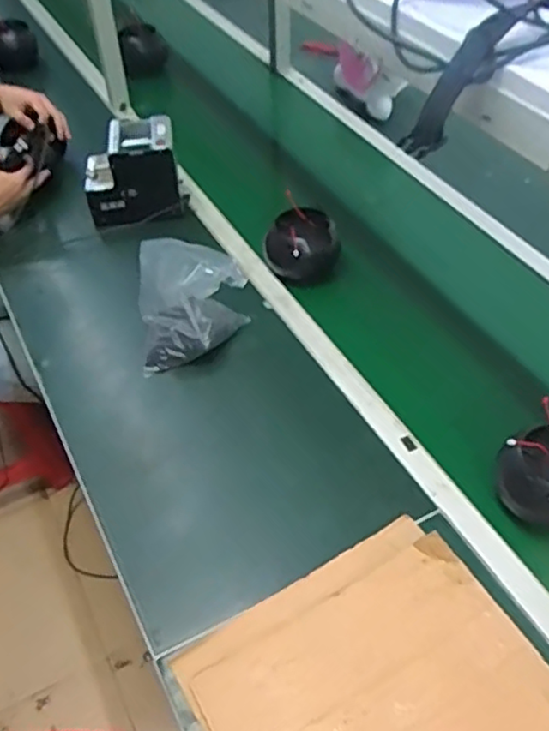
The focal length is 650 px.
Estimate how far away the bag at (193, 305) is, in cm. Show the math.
Opposite edges: (165, 238), (165, 372)
Actual size: about 20.6 cm
Apparent size = 372 - 238 = 134 px
Distance from the camera = focal length * actual size / apparent size = 650 * 20.6 / 134 = 99.9 cm
